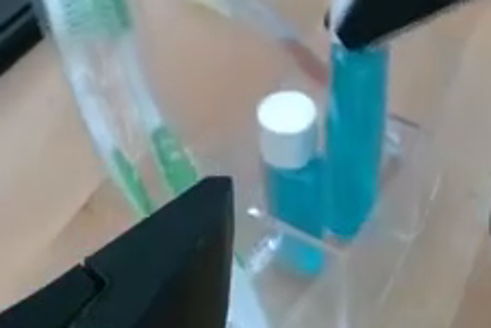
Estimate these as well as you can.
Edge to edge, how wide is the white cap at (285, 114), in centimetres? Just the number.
2.0
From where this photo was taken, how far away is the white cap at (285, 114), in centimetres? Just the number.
24.8
